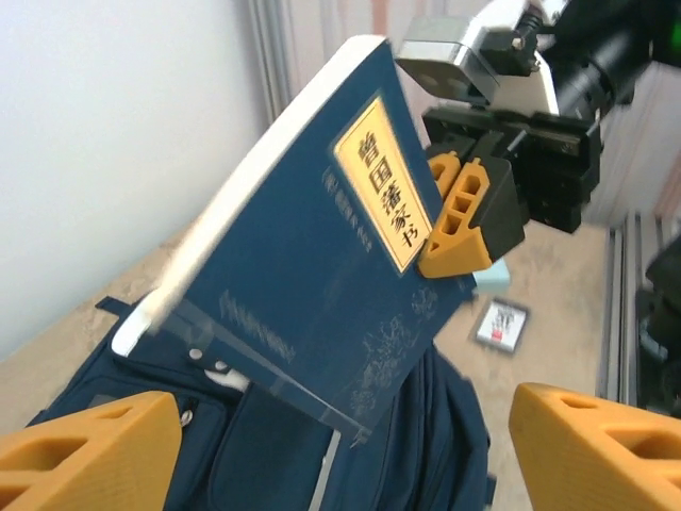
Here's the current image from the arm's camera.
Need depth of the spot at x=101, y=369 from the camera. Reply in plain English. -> The distance from the camera to the spot at x=101, y=369 is 44.2 cm.
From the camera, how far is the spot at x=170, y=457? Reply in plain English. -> The spot at x=170, y=457 appears at a camera distance of 9.0 cm.
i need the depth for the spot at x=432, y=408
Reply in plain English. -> Looking through the camera, the spot at x=432, y=408 is about 38.7 cm away.
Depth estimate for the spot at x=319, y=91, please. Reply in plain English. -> Along the camera's viewing axis, the spot at x=319, y=91 is 13.3 cm out.
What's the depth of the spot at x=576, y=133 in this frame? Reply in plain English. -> The distance from the camera to the spot at x=576, y=133 comes out to 19.7 cm.
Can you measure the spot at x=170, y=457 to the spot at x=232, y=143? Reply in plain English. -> distance from the spot at x=170, y=457 to the spot at x=232, y=143 is roughly 94.1 cm
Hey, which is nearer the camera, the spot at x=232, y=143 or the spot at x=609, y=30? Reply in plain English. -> Comparing the spot at x=232, y=143 with the spot at x=609, y=30, the nearer to the camera is the spot at x=609, y=30.
